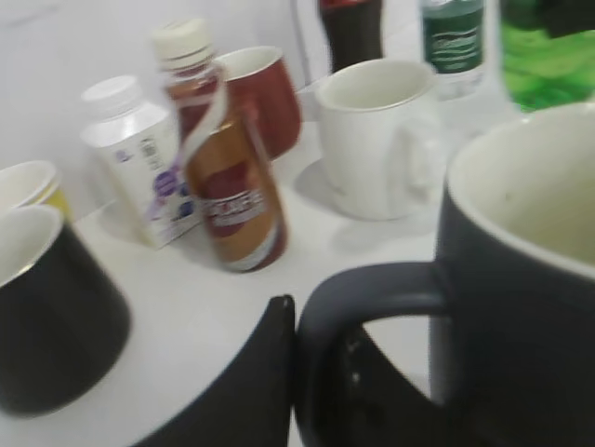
<question>Suppose scene points in front of the lens get negative z values. Which object's z is the maximum of the two, the handle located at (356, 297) or the white mug?</question>
<answer>The handle.</answer>
<question>If a reach ended at the handle instead of the cup, which way must the arm go to fix it, right or left?</question>
<answer>Left.</answer>
<question>Suppose a lens blur is added that grows stronger with distance from the camera. Which of the handle or the white mug would be less blurred?</question>
<answer>The handle.</answer>
<question>A guess about which side of the cup the white mug is on turned out correct. Which side was guessed, left or right?</question>
<answer>Right.</answer>
